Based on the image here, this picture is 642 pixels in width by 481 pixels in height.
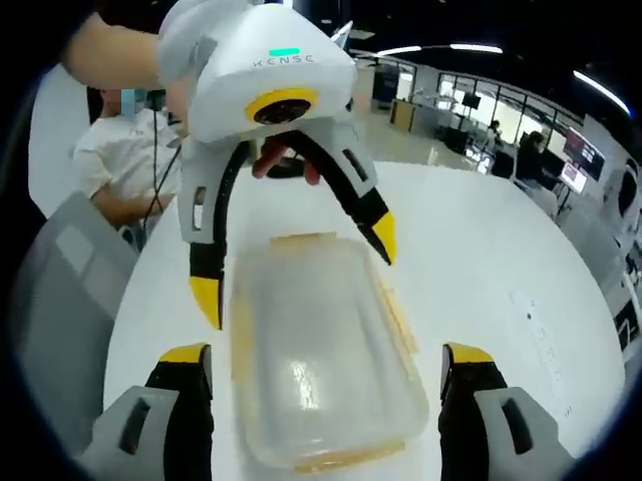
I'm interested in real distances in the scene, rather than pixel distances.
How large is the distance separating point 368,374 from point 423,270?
158 millimetres

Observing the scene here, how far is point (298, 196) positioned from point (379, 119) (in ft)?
16.06

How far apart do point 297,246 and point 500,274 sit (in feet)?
1.08

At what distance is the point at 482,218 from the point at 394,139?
11.610 ft

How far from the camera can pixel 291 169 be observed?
428 mm

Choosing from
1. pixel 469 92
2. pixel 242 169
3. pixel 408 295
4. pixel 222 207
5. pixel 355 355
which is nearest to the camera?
pixel 222 207

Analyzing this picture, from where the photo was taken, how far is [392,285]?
244 millimetres

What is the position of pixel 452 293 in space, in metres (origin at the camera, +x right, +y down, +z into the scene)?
(0.167, 0.060, 0.236)

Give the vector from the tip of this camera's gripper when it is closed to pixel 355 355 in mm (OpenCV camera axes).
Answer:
(18, 48, 55)

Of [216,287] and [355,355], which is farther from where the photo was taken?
[355,355]

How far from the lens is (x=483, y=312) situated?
0.21 meters

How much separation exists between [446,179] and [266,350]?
58.5 cm

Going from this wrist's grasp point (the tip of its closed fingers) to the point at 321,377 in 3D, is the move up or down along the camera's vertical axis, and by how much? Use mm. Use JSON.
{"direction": "down", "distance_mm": 63}

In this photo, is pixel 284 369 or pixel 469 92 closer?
pixel 284 369

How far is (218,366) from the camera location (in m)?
0.16

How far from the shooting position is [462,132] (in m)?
3.04

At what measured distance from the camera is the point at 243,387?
0.15 meters

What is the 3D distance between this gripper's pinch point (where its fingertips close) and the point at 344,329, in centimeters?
8.1

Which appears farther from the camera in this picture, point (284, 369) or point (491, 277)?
point (491, 277)

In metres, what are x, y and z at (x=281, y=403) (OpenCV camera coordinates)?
(-0.038, 0.137, 0.145)

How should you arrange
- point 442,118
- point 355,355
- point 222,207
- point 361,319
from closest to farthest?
1. point 222,207
2. point 355,355
3. point 361,319
4. point 442,118

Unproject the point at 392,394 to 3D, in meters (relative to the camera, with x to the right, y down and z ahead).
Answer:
(0.062, 0.135, 0.153)

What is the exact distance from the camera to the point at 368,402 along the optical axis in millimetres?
148

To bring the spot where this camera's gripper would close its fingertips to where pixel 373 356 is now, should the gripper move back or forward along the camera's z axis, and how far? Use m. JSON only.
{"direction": "forward", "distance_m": 0.054}

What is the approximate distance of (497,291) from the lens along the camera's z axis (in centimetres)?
23.4

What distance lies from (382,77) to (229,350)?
5.73m

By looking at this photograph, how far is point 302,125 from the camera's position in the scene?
0.11 metres
